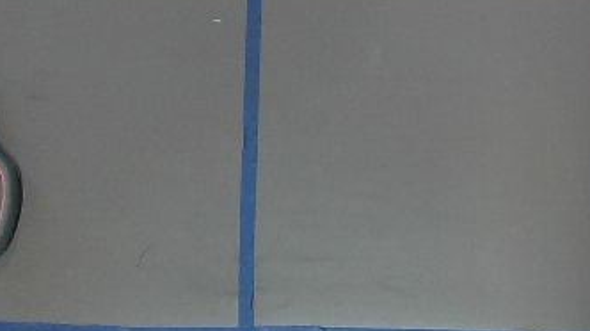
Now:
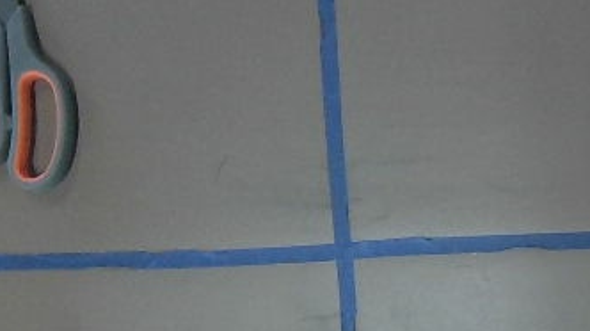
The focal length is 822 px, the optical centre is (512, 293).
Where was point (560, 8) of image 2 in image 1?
[449, 139]
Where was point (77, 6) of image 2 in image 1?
[32, 107]
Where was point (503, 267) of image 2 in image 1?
out of view
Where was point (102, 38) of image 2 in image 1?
[51, 136]
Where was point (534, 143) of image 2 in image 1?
[420, 251]
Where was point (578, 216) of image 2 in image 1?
[455, 316]
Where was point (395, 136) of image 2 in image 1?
[300, 237]
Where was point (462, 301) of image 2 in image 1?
out of view
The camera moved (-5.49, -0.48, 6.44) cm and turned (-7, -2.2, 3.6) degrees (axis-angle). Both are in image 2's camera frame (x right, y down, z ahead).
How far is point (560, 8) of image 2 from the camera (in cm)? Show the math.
In image 1: (449, 139)
Lens distortion: small
With the camera's turn undone = (449, 139) rotated by (7, 2.2, -3.6) degrees = (466, 36)
Shift in x = 466 − 560 = -94 px
Pixels from centre = 466 − 512 = -46 px
Depth = (focal length × move right − pixels from centre × move ahead) ÷ shift = (822 × (-5.49) − (-46) × 6.44) ÷ (-94) = (-4512.78 − (-296.24)) ÷ (-94) = -4216.54 ÷ (-94) = 44.9 cm
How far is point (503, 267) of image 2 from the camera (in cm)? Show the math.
In image 1: out of view, so can't triangulate
Depth ≈ 47.1 cm
